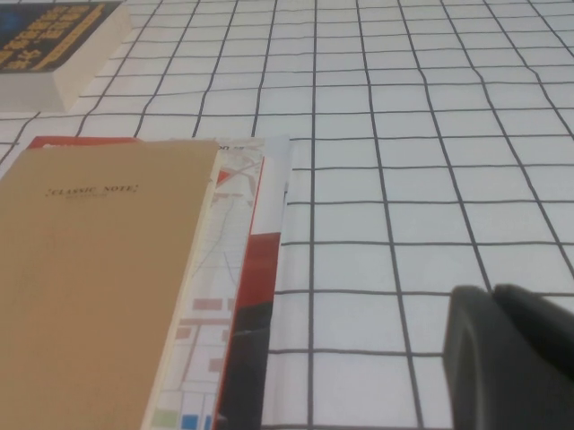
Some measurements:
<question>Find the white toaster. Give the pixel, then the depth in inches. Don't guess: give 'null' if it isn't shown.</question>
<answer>null</answer>
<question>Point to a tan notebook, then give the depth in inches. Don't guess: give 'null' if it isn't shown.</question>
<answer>(85, 268), 11.2 in</answer>
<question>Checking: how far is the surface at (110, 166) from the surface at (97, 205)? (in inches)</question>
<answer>It comes to 1.6 in.</answer>
